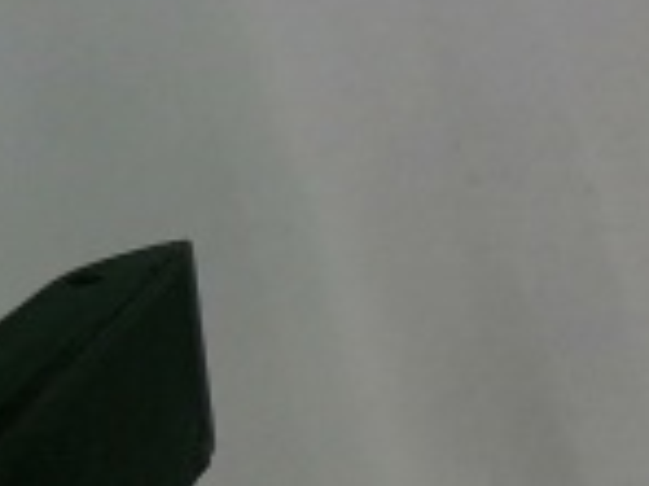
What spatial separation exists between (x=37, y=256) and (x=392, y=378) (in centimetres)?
8.0

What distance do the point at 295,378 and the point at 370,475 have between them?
0.026 metres

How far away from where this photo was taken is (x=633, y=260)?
198 millimetres

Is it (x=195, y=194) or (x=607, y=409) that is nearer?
(x=607, y=409)

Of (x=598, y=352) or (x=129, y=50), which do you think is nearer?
(x=598, y=352)

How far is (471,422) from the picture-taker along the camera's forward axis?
0.201 metres

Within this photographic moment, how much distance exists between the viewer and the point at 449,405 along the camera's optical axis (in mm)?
202

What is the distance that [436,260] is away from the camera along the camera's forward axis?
0.206m

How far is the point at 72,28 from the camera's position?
22.7 cm

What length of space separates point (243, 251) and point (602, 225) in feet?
0.255

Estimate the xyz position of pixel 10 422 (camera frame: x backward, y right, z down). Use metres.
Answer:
(-0.070, -0.020, 0.012)

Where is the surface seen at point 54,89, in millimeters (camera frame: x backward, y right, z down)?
(-226, -57, -34)

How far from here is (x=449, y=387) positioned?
202 mm

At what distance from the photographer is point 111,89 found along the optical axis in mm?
223

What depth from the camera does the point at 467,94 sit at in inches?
8.21

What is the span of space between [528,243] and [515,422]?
0.038 metres

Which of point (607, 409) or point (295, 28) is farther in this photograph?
point (295, 28)

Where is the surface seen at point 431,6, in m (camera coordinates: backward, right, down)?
(-0.212, 0.024, -0.053)

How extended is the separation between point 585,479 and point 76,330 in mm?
142

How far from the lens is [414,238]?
20.7 cm
